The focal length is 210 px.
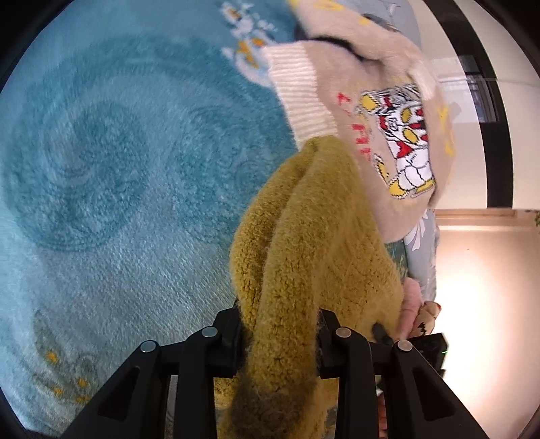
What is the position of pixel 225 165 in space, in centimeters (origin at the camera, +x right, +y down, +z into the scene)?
(-3.3, -4.9, 13.7)

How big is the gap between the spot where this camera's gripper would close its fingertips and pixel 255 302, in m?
0.031

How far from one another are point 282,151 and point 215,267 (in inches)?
4.59

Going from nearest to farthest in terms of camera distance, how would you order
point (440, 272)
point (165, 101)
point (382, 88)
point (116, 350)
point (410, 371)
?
point (410, 371) → point (116, 350) → point (165, 101) → point (382, 88) → point (440, 272)

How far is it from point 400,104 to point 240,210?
0.948 feet

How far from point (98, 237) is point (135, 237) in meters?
0.023

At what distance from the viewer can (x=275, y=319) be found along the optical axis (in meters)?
0.086

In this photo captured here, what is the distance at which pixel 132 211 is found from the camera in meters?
0.095

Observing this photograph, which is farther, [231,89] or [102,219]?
[231,89]

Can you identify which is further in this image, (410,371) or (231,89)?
(231,89)

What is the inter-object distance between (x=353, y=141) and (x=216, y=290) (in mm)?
202

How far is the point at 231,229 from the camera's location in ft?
0.459

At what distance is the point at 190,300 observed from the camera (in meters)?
0.118

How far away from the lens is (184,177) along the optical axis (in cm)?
11.7

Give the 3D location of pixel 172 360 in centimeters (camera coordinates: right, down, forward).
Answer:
(-4.1, 5.1, 6.6)

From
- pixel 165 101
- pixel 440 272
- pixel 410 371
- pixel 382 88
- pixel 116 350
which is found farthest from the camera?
pixel 440 272

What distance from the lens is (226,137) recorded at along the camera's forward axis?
136 millimetres

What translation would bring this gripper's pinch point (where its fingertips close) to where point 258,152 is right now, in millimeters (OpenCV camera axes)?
(-12, -102, 26)

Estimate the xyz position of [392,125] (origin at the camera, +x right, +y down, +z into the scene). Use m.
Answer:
(0.184, -0.170, 0.244)

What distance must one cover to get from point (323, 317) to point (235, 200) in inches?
3.80

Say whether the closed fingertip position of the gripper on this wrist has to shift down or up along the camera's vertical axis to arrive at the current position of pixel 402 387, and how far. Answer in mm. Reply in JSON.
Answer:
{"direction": "down", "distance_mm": 19}

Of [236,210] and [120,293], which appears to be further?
[236,210]

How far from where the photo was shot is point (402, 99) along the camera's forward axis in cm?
20.8

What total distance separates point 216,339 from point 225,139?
129mm

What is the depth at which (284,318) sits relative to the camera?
3.39 inches

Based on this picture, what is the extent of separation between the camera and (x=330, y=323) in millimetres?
90

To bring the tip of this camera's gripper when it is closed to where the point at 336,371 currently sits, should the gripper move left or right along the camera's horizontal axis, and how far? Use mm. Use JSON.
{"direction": "right", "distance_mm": 26}
